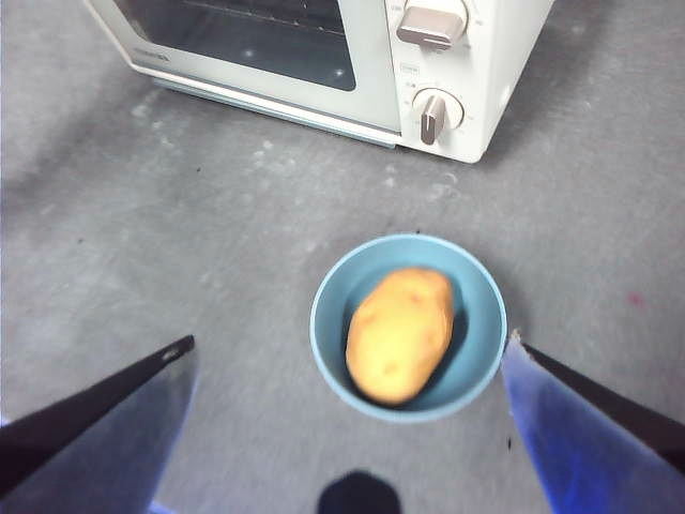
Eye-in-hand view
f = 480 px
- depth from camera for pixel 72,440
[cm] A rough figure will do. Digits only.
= 6
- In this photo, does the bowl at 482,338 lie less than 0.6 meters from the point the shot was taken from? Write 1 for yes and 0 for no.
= 1
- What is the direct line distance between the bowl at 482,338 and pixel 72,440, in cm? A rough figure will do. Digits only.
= 28
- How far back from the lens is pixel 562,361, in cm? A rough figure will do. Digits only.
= 33
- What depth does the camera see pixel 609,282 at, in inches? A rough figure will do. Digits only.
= 14
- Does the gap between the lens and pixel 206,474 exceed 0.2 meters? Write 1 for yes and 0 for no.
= 1
